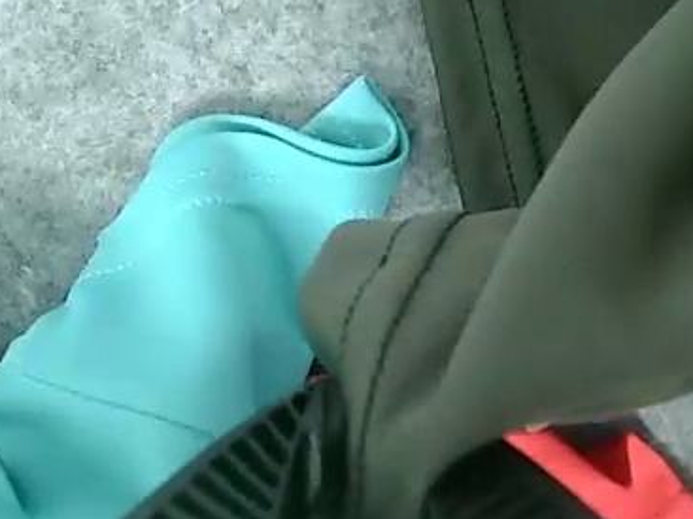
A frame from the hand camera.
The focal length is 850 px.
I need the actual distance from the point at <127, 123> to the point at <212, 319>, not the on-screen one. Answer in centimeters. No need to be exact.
6 centimeters
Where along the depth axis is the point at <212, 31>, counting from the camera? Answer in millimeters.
196 millimeters
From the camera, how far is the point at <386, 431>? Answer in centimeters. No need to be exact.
12 centimeters
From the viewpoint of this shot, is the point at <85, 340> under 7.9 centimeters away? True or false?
false
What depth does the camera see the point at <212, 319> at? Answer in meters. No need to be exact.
0.17 meters
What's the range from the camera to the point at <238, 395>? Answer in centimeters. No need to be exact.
16 centimeters
